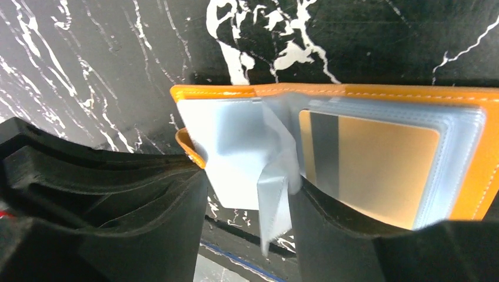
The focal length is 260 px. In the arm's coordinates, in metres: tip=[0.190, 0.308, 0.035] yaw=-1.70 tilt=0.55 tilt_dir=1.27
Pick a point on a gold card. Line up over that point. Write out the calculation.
Gold card: pixel (368, 155)
Going straight down, the gripper lands at: (254, 165)
Gap right in the image ≈ 0.055 m
Gap up in the image ≈ 0.037 m
Image right, in the arm's axes = (cos(yaw), sin(yaw)) = (cos(-1.70), sin(-1.70)) = (-0.129, -0.992)
Image up, in the arm's axes = (-sin(yaw), cos(yaw)) = (0.992, -0.129)
Move = gap right * image right + gap up * image up = 0.055 * (-0.129, -0.992) + 0.037 * (0.992, -0.129) = (0.030, -0.059) m
Target = tip + move = (0.190, 0.308) + (0.030, -0.059) = (0.220, 0.249) m
Length of the move = sqrt(0.030^2 + (-0.059)^2) = 0.066 m
Already lined up (within 0.02 m)? 0.066 >= 0.02, so no
